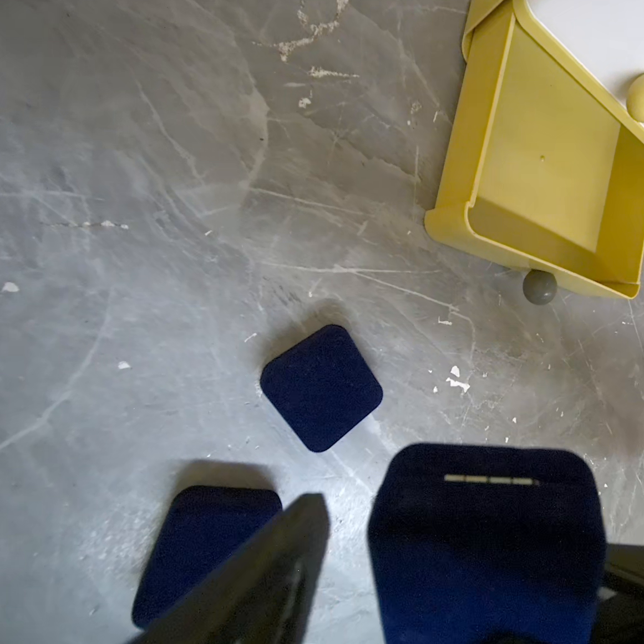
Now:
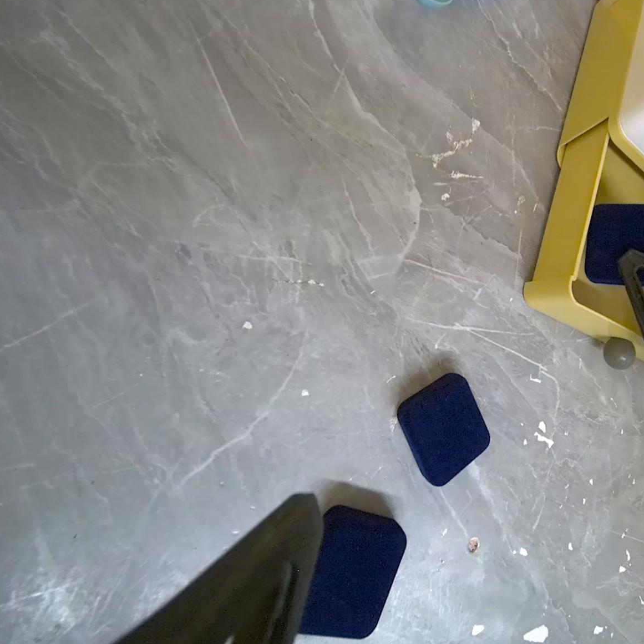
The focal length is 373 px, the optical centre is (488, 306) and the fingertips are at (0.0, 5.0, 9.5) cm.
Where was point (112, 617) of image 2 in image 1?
out of view
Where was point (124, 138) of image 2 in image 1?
out of view
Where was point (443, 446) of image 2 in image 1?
[321, 407]
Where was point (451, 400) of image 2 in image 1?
[327, 356]
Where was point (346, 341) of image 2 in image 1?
[177, 298]
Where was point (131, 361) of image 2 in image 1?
out of view
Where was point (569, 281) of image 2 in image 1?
[466, 206]
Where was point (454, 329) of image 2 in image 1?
[333, 272]
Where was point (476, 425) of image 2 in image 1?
[361, 381]
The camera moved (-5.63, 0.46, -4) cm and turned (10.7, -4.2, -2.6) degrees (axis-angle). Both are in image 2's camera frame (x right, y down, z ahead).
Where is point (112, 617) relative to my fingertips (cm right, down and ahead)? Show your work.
In image 1: out of view, so can't triangulate
Estimated depth ≈ 18.0 cm
Right of the camera ≈ -18.2 cm
Down from the camera ≈ 14.1 cm
From the fingertips = (right, down, depth) - fingertips = (-18.2, 14.1, 18.0) - (0.0, 5.0, 9.5) = (-18.2, 9.1, 8.5) cm
Between the fingers? no
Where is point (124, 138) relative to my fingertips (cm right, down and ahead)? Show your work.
In image 1: out of view, so can't triangulate
Estimated depth ≈ 19.3 cm
Right of the camera ≈ -19.0 cm
Down from the camera ≈ -8.2 cm
From the fingertips = (right, down, depth) - fingertips = (-19.0, -8.2, 19.3) - (0.0, 5.0, 9.5) = (-19.0, -13.2, 9.8) cm
Between the fingers? no
